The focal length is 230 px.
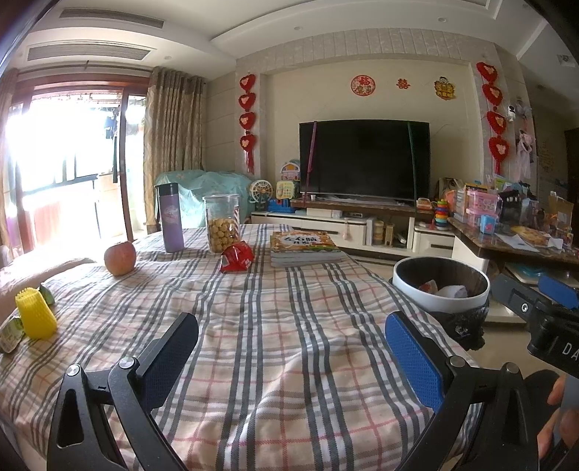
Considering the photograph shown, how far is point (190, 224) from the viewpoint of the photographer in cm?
201.6

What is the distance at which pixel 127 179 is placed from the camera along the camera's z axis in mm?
2114

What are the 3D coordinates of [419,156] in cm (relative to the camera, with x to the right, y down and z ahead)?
(104.6, -65.7, 155.5)

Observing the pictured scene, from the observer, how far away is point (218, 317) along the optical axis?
29.8cm

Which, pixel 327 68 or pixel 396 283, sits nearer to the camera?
pixel 396 283

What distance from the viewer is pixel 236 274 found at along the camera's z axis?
437 mm

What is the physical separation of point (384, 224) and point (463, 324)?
162.1 cm

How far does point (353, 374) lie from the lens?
199 millimetres

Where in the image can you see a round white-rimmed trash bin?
(441, 287)

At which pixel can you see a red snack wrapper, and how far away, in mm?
(236, 258), 456 mm

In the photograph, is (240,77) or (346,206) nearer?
(346,206)

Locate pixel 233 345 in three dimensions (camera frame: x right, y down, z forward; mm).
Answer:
(-69, 132, 248)

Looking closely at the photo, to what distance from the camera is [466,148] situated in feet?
4.870

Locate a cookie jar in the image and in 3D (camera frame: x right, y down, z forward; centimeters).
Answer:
[221,223], at (-17.5, -3.2, 57.2)

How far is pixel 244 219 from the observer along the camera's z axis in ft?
7.281

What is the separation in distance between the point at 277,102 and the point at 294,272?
2390 mm

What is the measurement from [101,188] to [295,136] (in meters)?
3.002

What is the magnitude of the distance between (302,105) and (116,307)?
7.868 feet

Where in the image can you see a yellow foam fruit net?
(34, 314)

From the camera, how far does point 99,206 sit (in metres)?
2.631

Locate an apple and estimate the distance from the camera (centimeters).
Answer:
[120, 258], 42.8 centimeters

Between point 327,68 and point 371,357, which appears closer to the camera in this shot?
point 371,357

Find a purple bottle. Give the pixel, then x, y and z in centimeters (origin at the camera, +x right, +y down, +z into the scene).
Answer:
(171,218), at (-32.6, -5.2, 57.0)
